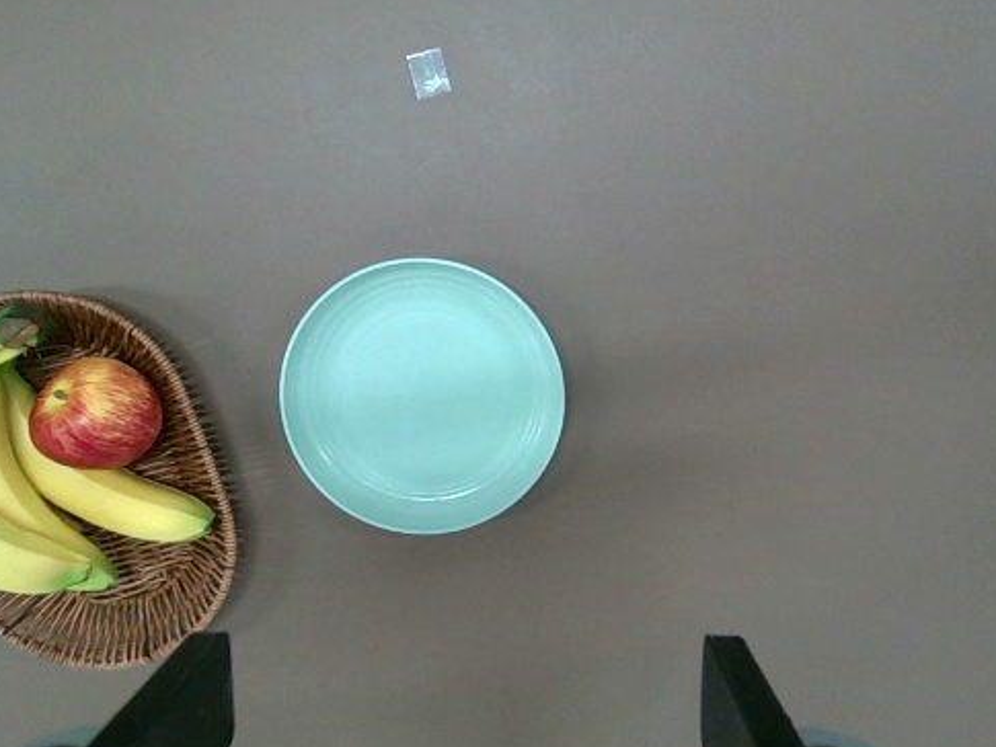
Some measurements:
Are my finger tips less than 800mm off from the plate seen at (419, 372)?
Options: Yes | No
Yes
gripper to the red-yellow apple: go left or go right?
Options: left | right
left
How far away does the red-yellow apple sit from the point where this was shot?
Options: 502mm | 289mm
502mm
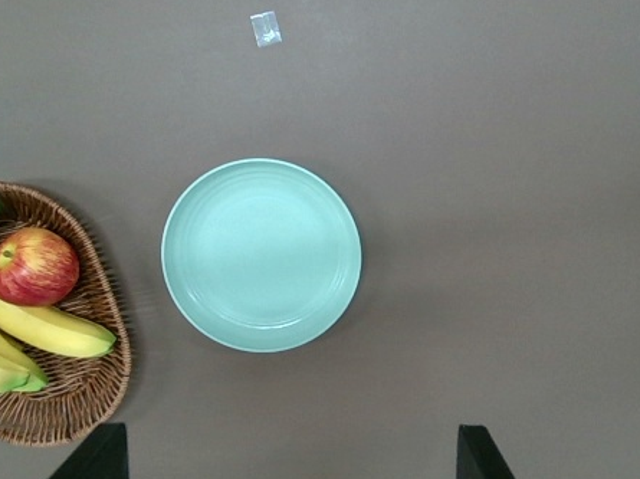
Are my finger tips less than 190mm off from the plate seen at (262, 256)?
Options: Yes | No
No
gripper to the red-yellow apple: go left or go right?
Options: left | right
left
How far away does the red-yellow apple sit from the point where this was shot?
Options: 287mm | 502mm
502mm
